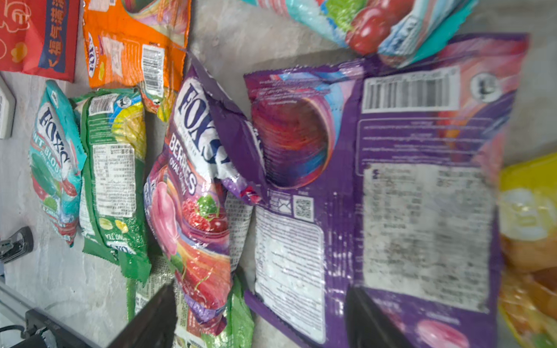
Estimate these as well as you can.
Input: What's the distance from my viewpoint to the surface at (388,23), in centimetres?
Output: The camera is 11 centimeters from the surface at (388,23).
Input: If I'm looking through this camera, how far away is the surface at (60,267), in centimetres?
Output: About 36 centimeters.
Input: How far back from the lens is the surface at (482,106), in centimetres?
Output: Close to 10 centimeters.
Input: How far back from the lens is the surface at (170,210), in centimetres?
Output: The depth is 16 centimeters.
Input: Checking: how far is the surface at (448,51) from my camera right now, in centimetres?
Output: 11 centimeters from the camera.
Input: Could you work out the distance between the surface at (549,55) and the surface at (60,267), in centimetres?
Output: ~53 centimeters
